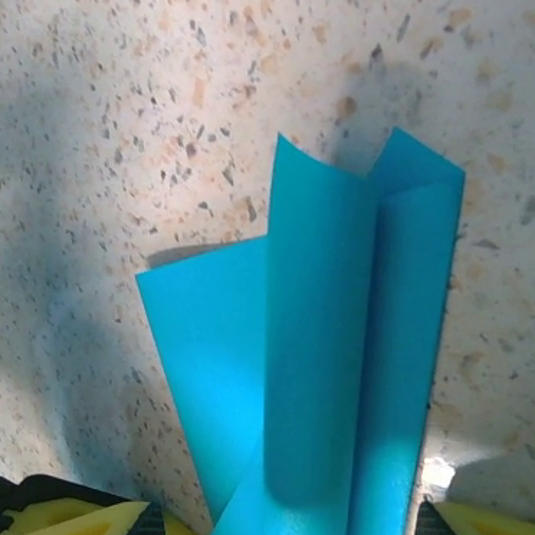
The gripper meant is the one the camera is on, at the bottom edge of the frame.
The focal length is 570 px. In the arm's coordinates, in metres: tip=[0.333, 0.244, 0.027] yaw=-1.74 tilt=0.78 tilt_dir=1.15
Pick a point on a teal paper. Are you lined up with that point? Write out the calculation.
Teal paper: pixel (219, 314)
Where the gripper would land if lowered vertically: (312, 514)
Gap right in the picture ≈ -0.036 m
Gap up in the picture ≈ 0.027 m
Picture right, in the arm's axes = (cos(yaw), sin(yaw)) = (cos(-1.74), sin(-1.74)) = (-0.168, -0.986)
Picture up, in the arm's axes = (-sin(yaw), cos(yaw)) = (0.986, -0.168)
Move = gap right × picture right + gap up × picture up = -0.036 × (-0.168, -0.986) + 0.027 × (0.986, -0.168) = (0.033, 0.031) m
New position = tip + move = (0.333, 0.244) + (0.033, 0.031) = (0.366, 0.275) m
Distance to move = √(0.033² + 0.031²) = 0.045 m
Lined up (within 0.02 m)? 0.045 ≥ 0.02, so no
